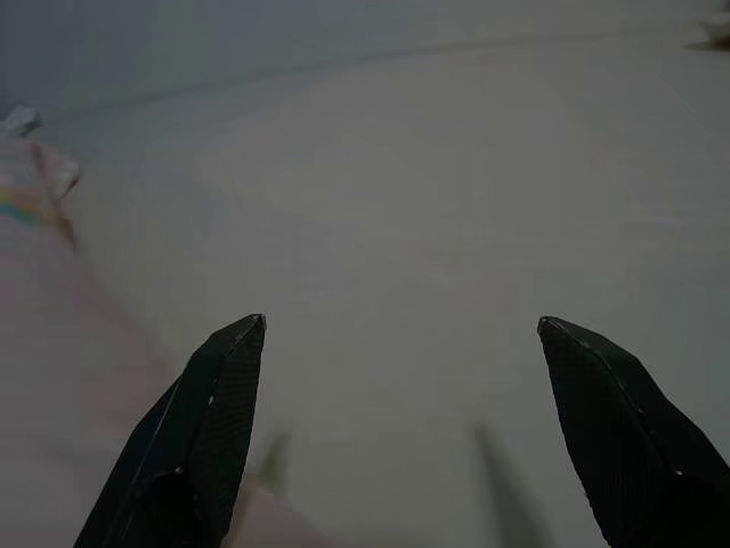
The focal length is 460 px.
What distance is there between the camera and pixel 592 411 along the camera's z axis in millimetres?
85

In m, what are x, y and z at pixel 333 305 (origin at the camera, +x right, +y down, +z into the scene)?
(-0.017, 0.021, 0.267)

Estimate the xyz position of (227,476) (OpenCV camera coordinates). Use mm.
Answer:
(-24, 37, 82)

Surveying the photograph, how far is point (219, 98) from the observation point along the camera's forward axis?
873 millimetres

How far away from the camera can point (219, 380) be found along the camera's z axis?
0.263 feet

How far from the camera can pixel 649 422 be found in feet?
0.234

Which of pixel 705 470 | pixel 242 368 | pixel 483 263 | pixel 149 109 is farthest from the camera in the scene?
pixel 149 109

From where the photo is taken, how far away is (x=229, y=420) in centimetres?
8.4

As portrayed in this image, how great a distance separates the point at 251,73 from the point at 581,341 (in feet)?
3.133

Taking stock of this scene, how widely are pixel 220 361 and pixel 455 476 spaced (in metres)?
0.127

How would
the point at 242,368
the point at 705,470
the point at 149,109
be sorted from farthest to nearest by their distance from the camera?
the point at 149,109 > the point at 242,368 > the point at 705,470

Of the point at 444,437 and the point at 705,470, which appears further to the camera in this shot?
the point at 444,437

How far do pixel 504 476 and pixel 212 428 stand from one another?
0.446ft

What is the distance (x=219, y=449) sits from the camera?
0.078 m

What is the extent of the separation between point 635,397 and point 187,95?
96.3cm

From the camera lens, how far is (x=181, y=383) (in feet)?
0.266

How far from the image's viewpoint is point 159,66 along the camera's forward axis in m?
0.928

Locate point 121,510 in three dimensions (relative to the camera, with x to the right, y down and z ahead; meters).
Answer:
(-0.033, 0.033, 0.062)

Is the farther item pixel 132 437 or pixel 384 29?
pixel 384 29

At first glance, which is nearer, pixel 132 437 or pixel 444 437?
pixel 132 437

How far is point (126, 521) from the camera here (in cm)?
6.1

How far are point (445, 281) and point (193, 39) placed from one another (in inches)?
36.93

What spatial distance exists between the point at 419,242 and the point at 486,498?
0.179 m
